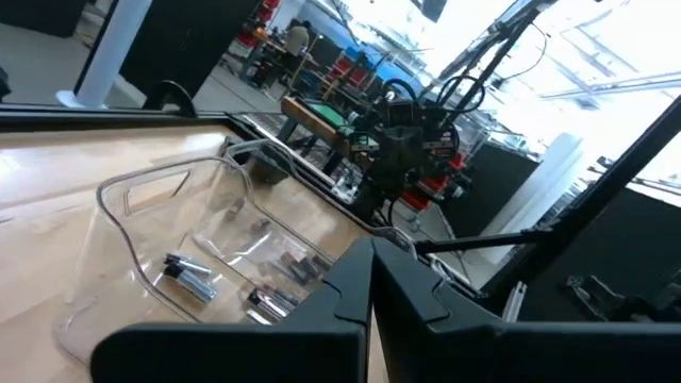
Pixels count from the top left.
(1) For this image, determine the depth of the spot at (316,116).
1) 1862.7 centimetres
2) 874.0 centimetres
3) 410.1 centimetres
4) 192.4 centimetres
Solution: 4
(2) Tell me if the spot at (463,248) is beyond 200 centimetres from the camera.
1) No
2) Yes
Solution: 1
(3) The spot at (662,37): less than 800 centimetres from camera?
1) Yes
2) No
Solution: 1
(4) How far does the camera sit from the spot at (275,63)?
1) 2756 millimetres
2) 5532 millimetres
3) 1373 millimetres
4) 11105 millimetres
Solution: 2
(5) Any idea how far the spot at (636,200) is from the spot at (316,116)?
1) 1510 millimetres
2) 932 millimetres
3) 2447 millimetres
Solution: 1
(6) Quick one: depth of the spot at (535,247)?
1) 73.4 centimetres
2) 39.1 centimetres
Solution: 1
